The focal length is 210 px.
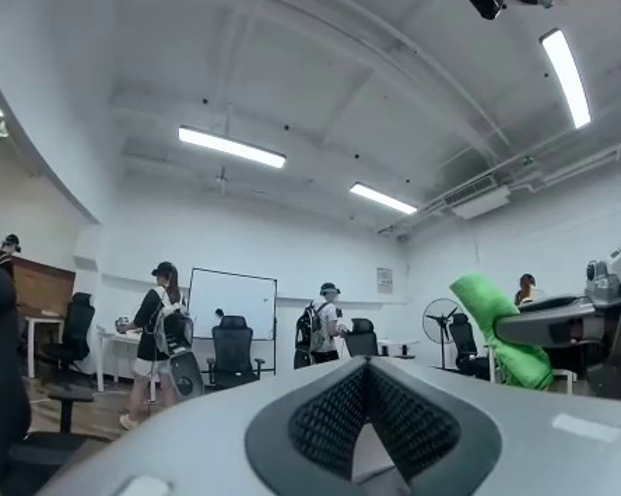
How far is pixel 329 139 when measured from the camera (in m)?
2.571

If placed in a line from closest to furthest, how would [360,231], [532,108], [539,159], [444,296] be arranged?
1. [532,108]
2. [539,159]
3. [444,296]
4. [360,231]

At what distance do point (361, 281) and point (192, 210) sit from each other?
10.423ft

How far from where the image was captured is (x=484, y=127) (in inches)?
77.12

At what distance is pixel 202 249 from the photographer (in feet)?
10.328

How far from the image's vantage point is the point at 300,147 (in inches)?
109.86

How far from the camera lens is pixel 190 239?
3122 mm

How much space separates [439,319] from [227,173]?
13.485ft

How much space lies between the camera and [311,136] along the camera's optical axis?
2628 millimetres

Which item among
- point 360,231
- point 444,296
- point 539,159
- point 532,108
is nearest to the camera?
point 532,108

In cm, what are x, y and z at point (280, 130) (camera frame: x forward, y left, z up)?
(255.9, 42.7, 148.1)

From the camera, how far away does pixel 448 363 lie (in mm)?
2883

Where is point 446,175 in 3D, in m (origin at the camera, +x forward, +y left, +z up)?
(2.906, -2.183, 1.248)

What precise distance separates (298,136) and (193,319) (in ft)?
8.772

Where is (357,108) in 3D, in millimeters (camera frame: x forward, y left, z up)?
(2196, -477, 1653)

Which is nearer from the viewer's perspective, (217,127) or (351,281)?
(217,127)

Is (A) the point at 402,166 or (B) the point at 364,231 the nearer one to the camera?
(A) the point at 402,166

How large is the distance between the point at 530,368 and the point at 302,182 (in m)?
3.532

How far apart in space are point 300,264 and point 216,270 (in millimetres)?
1325

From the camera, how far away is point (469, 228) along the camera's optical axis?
3165 millimetres

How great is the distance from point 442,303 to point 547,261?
5.859ft

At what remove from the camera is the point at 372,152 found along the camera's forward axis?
109.52 inches

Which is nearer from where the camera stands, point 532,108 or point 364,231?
point 532,108
